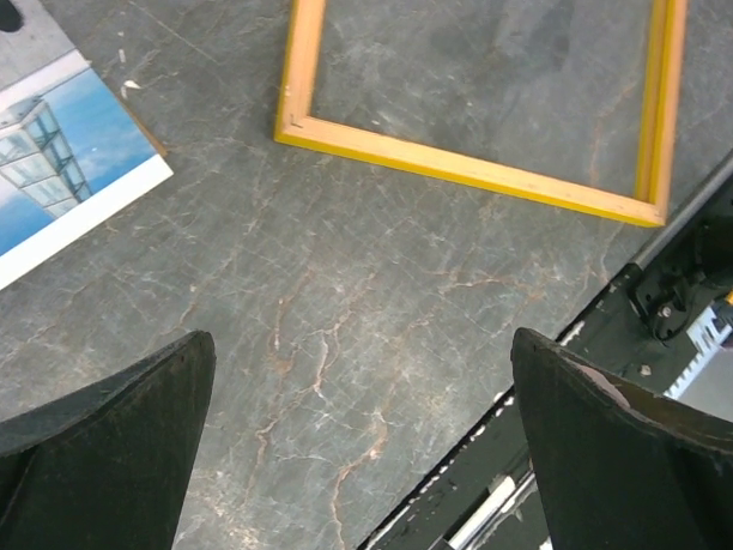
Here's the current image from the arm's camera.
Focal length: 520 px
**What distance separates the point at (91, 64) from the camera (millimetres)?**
303

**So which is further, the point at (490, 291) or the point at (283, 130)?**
point at (490, 291)

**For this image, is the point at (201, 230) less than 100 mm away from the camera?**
No

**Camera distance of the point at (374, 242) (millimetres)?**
366

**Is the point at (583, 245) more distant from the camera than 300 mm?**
Yes

